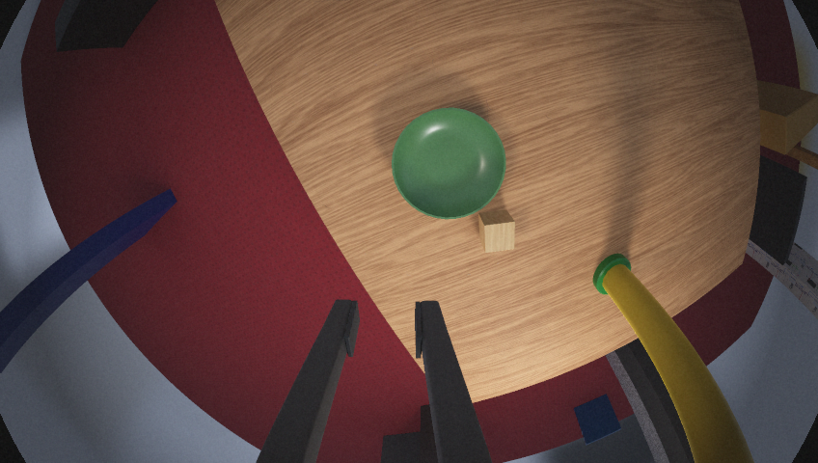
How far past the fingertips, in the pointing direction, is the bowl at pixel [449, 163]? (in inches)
~11 inches
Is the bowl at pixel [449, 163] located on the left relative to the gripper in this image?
no
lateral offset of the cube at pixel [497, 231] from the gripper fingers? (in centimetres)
14 centimetres to the right
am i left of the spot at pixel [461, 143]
yes
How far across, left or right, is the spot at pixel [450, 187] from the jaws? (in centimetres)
7 centimetres to the right
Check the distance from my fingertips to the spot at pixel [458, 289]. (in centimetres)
~37 centimetres
